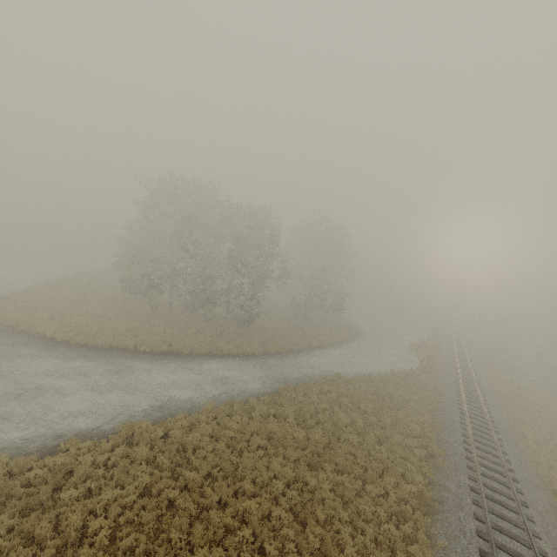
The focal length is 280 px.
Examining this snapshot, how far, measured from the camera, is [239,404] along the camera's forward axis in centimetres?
1731

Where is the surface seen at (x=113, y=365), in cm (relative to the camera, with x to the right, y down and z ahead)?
(-1168, 619, 1972)

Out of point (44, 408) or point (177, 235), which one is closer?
point (44, 408)

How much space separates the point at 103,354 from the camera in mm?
20844

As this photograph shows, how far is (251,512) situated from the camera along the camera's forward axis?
10.8m

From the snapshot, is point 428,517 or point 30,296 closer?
point 428,517

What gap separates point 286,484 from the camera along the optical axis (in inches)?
498

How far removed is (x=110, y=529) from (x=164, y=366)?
1278 cm

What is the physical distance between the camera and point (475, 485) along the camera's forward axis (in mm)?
14375

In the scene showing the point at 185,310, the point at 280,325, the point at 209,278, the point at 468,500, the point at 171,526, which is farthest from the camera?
the point at 280,325

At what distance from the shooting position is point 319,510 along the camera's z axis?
11219mm

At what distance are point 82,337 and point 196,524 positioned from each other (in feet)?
56.9

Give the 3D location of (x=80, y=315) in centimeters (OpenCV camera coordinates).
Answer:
(-1855, 347, 2609)

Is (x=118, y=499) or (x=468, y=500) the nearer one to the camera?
(x=118, y=499)

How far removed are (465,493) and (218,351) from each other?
765 inches

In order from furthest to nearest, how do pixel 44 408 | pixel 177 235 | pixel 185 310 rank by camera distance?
pixel 185 310, pixel 177 235, pixel 44 408

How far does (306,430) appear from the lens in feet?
54.9

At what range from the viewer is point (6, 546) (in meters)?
7.92

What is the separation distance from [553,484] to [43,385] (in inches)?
1184
